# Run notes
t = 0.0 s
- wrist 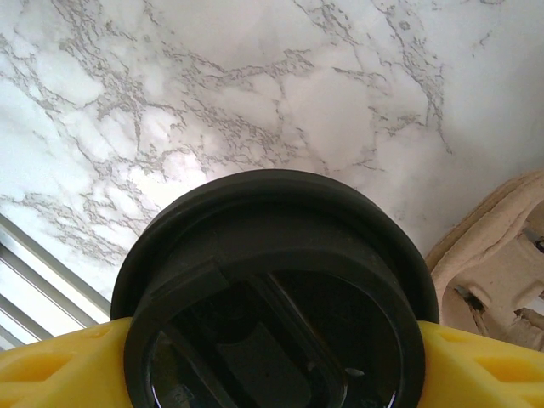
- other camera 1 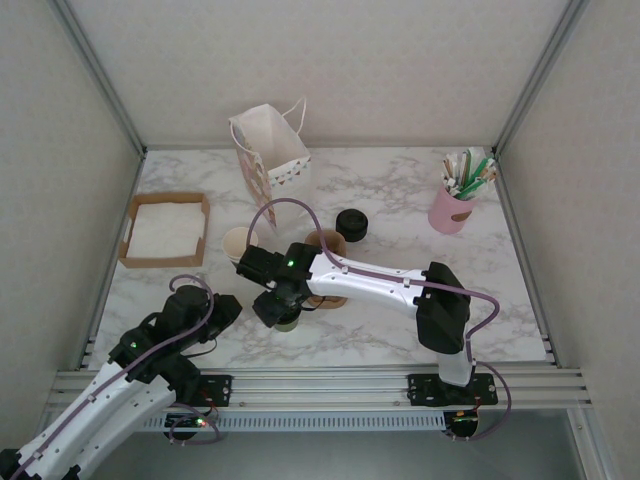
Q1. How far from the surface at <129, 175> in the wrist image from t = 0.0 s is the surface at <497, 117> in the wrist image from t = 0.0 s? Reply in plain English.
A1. From the surface at <497, 117> in the wrist image from t = 0.0 s to the surface at <129, 175> in the wrist image from t = 0.0 s it is 20.9 cm.

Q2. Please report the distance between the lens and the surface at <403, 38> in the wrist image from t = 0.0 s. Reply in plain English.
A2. Along the camera's viewing axis, the surface at <403, 38> in the wrist image from t = 0.0 s is 17.4 cm out.

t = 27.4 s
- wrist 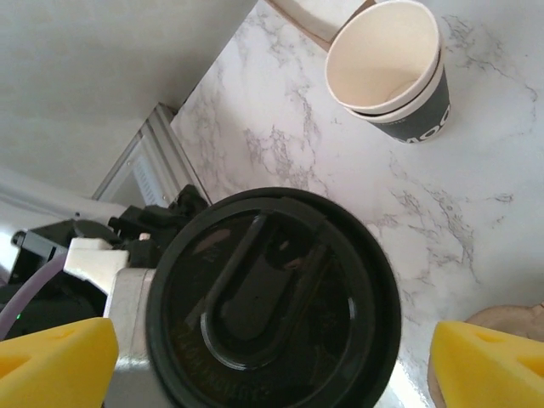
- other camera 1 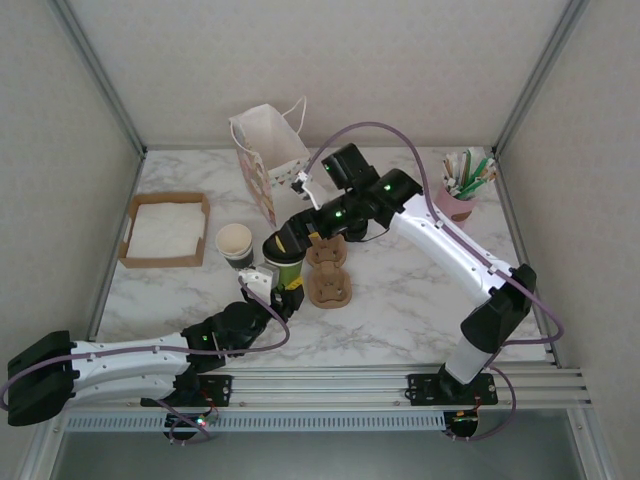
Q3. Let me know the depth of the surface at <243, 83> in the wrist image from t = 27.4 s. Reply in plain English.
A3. The distance from the camera to the surface at <243, 83> in the wrist image from t = 27.4 s is 52.2 cm.

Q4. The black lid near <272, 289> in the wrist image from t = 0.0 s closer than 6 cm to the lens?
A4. No.

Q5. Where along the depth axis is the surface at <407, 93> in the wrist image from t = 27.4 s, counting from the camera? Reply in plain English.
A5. Relative to the camera, the surface at <407, 93> in the wrist image from t = 27.4 s sits at a depth of 23.6 cm.

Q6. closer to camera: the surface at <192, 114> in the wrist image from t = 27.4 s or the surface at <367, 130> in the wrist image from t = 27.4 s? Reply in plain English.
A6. The surface at <192, 114> in the wrist image from t = 27.4 s and the surface at <367, 130> in the wrist image from t = 27.4 s differ in depth, and the closer of them is the surface at <367, 130> in the wrist image from t = 27.4 s.

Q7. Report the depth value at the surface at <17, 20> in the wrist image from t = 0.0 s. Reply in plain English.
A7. The surface at <17, 20> in the wrist image from t = 0.0 s lies at roughly 18.2 cm from the camera.

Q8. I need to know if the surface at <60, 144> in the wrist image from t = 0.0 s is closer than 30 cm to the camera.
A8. Yes.

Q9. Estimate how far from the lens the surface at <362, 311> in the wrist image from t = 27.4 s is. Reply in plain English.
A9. From the look of it, the surface at <362, 311> in the wrist image from t = 27.4 s is 10.2 cm from the camera.

